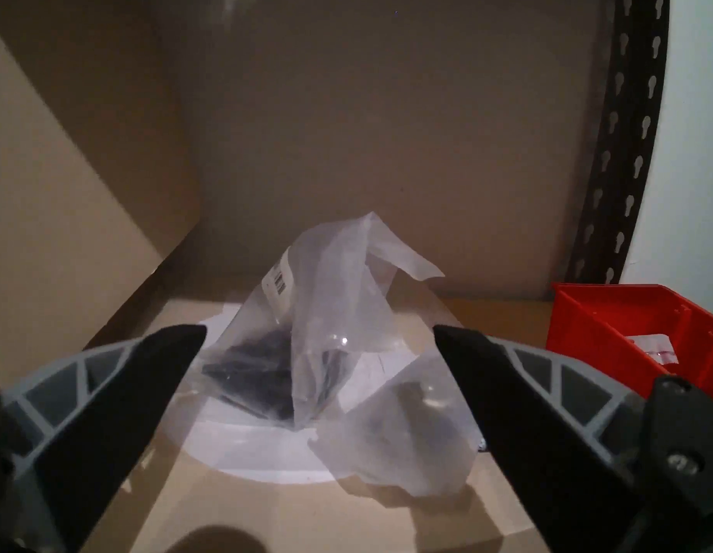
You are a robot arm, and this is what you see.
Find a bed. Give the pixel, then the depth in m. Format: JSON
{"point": null, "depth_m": null}
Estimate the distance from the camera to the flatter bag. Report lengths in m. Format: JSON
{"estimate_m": 0.138}
